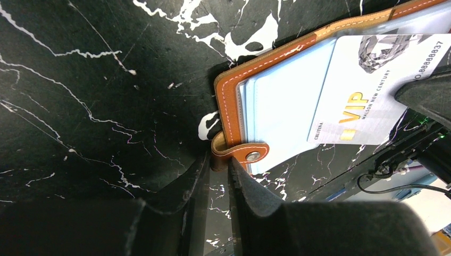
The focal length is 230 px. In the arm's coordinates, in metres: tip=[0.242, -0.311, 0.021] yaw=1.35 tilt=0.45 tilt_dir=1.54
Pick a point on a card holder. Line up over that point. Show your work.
Card holder: at (229, 145)
Spot straight below the gripper: (217, 157)
Error right in the image ~ 0.008 m
Error up in the image ~ 0.011 m
Image right, in the arm's axes = (cos(yaw), sin(yaw)) = (cos(1.35), sin(1.35)) = (0.219, 0.976)
Image up, in the arm's axes = (-sin(yaw), cos(yaw)) = (-0.976, 0.219)
Move = error right * image right + error up * image up = 0.008 * (0.219, 0.976) + 0.011 * (-0.976, 0.219) = (-0.009, 0.010) m
New position = tip + move = (0.242, -0.311) + (-0.009, 0.010) = (0.233, -0.301) m
Distance to move = sqrt((-0.009)**2 + 0.010**2) = 0.013 m
Lined up already (within 0.02 m)? 0.013 < 0.02, so yes
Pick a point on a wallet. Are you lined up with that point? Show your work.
Wallet: at (235, 82)
Spot straight below the gripper: (217, 157)
Error right in the image ~ 0.009 m
Error up in the image ~ 0.056 m
Image right, in the arm's axes = (cos(yaw), sin(yaw)) = (cos(1.35), sin(1.35)) = (0.219, 0.976)
Image up, in the arm's axes = (-sin(yaw), cos(yaw)) = (-0.976, 0.219)
Move = error right * image right + error up * image up = 0.009 * (0.219, 0.976) + 0.056 * (-0.976, 0.219) = (-0.053, 0.021) m
New position = tip + move = (0.242, -0.311) + (-0.053, 0.021) = (0.189, -0.290) m
Distance to move = sqrt((-0.053)**2 + 0.021**2) = 0.057 m
Lined up (within 0.02 m)? 0.057 >= 0.02, so no
